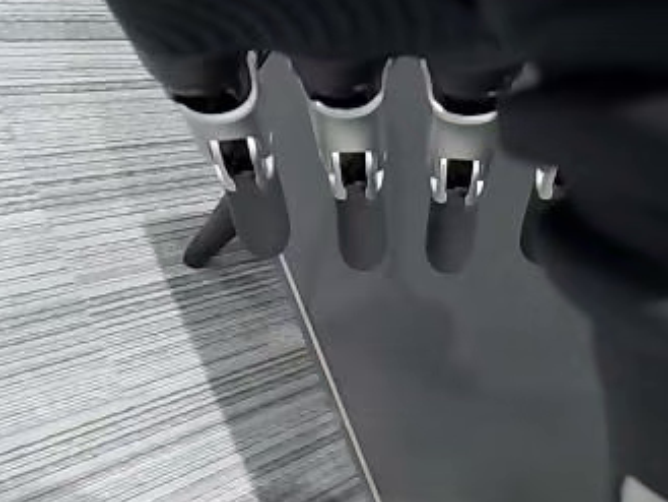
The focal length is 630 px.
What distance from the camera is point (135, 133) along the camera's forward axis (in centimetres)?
75.5

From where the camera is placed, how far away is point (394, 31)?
0.264 ft

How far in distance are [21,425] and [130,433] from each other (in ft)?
0.293

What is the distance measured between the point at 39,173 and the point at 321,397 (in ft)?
1.164

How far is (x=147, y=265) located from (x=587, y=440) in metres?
0.513

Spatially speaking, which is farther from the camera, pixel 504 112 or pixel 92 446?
pixel 92 446

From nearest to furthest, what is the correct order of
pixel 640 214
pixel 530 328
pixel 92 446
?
pixel 640 214
pixel 530 328
pixel 92 446

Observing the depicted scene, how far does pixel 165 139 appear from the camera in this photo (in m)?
0.768

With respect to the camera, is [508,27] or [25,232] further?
[25,232]

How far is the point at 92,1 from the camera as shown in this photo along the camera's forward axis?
784mm

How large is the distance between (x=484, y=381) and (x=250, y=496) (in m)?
0.384

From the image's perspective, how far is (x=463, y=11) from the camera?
0.074m

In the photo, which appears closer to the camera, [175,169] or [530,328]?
[530,328]

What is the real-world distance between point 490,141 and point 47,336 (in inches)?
23.11

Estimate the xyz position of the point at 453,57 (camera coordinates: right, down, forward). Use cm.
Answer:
(1.5, -2.3, 8.1)

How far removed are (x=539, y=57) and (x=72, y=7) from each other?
0.786 meters

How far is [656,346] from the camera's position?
0.069 metres

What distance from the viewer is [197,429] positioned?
0.673 m

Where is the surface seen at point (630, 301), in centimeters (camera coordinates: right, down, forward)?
(3.4, 0.5, 6.9)

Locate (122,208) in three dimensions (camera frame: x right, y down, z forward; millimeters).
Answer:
(-209, -37, 721)

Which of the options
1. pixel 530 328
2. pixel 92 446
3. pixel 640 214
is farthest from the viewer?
pixel 92 446

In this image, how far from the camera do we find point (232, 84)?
12.3 cm

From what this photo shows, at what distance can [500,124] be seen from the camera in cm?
8.1
